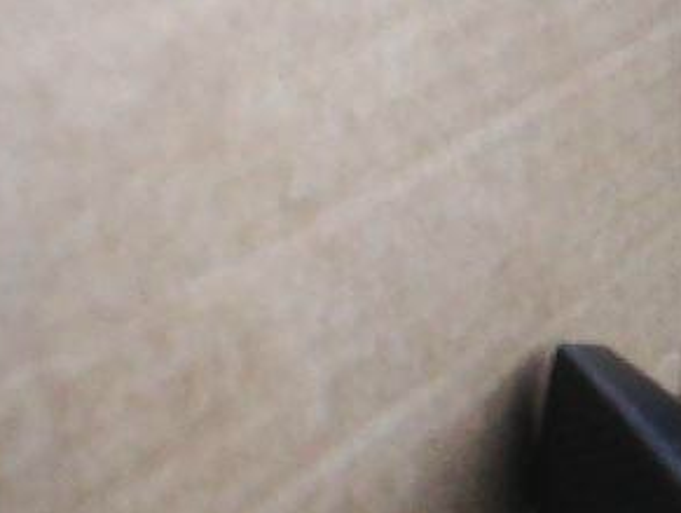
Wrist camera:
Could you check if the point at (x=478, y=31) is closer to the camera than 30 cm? yes
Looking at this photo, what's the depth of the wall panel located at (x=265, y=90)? 9.4 cm
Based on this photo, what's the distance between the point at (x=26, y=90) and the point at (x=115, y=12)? 0.9 cm
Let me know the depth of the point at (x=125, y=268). 8.6 cm
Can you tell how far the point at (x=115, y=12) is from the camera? 8.1 cm
